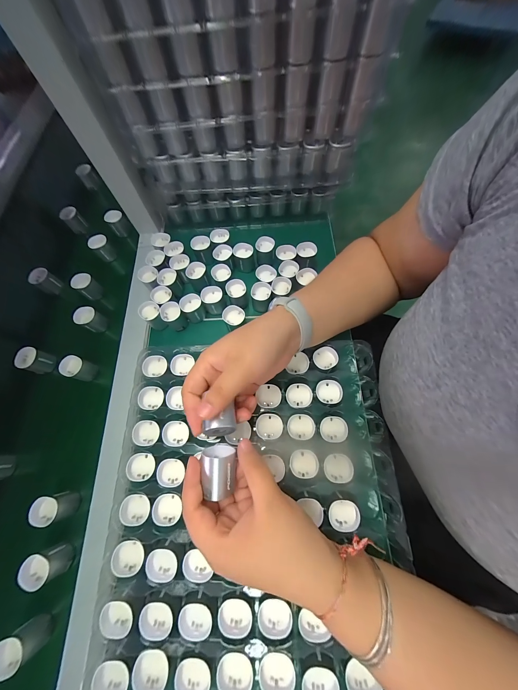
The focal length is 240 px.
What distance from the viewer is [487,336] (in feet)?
0.548

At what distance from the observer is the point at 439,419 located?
0.196 metres

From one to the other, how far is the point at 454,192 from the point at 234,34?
0.264 metres

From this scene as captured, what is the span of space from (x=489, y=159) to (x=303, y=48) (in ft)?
0.784

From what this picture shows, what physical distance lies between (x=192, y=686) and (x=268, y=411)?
240 millimetres

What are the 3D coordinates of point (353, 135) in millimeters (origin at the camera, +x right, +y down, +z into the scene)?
(131, -291, 335)

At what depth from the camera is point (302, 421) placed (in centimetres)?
28.3

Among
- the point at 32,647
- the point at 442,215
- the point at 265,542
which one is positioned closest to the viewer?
the point at 265,542

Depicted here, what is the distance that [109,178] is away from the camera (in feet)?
1.117

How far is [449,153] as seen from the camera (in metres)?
0.198

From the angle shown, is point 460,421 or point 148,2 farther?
point 148,2

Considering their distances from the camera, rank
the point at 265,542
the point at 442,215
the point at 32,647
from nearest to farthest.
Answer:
the point at 265,542, the point at 442,215, the point at 32,647

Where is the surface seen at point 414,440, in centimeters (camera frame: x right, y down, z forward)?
(14.0, 8.6, 21.8)

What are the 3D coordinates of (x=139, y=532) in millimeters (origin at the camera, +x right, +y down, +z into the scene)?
(-120, 188, 242)

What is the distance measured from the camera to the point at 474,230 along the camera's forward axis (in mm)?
175

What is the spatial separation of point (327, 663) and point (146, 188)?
58.6 cm

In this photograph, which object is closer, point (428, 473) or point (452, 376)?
point (452, 376)

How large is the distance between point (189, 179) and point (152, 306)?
7.77 inches

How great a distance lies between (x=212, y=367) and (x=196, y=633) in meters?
0.241

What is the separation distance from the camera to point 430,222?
0.215 metres

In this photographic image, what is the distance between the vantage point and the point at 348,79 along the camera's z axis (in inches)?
10.75

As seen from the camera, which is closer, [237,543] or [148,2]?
[237,543]

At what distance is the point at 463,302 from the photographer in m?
0.182
